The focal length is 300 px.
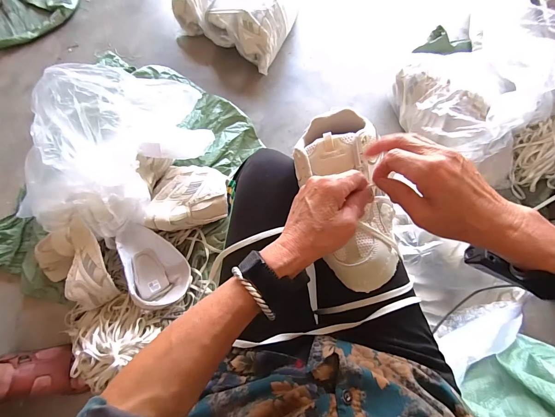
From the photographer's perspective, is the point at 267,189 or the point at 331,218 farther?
the point at 267,189

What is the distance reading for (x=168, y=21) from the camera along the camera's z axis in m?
1.234

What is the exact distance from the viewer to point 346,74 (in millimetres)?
1103

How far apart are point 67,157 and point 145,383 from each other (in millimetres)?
698

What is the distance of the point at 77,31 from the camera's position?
126.4 cm

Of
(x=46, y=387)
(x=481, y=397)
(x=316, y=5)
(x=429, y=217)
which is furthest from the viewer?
(x=316, y=5)

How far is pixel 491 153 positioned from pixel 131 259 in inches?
40.08

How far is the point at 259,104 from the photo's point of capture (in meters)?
1.045

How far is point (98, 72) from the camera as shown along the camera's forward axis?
658mm

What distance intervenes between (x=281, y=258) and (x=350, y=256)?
138 millimetres

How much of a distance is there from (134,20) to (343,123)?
1277 mm

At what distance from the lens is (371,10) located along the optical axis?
1229 mm

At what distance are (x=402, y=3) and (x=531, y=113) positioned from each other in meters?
0.726

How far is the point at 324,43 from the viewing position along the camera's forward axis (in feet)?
3.845

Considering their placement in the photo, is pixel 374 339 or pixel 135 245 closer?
pixel 374 339

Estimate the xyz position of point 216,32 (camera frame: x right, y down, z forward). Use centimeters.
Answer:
(-21.5, -62.0, 104.2)

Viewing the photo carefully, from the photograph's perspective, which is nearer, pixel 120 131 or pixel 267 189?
pixel 267 189

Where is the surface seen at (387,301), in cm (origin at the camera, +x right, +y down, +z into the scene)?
(14.6, 12.3, 39.3)

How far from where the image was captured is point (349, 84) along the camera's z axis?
1.082 meters

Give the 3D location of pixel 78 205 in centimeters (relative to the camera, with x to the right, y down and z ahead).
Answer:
(-49.7, -0.9, 73.9)

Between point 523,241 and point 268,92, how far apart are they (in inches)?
38.47

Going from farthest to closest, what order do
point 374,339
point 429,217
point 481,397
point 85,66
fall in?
point 85,66, point 481,397, point 374,339, point 429,217

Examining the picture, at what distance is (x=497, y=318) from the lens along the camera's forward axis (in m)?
0.620
